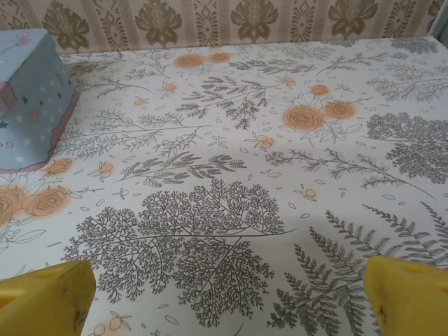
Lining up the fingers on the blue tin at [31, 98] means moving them 16.9 centimetres to the left and 2.7 centimetres up.
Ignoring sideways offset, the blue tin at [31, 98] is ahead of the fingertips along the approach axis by 16.9 centimetres.
